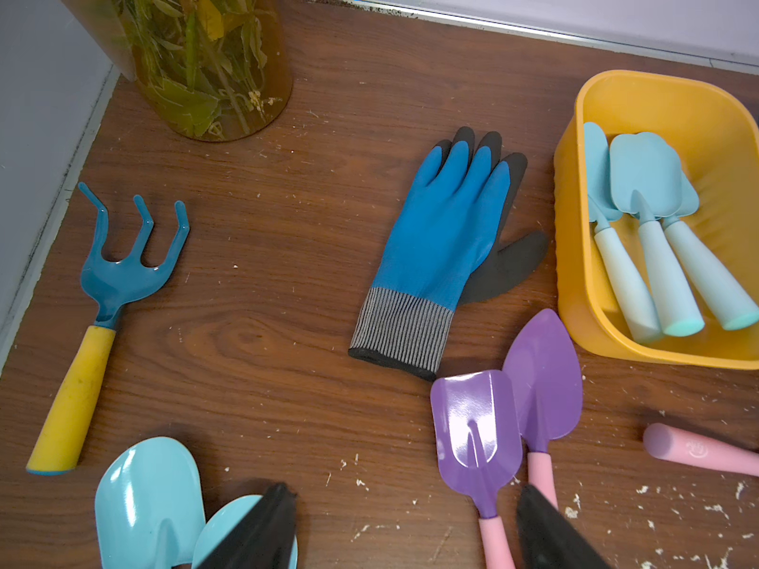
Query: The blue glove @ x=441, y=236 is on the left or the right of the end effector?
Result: I'd say right.
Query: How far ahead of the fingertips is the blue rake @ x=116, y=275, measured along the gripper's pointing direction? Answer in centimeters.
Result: 20.0 centimeters forward.
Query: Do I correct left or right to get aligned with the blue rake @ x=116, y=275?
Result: Left!
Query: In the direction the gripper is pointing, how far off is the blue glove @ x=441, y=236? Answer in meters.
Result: Estimated 0.228 meters.
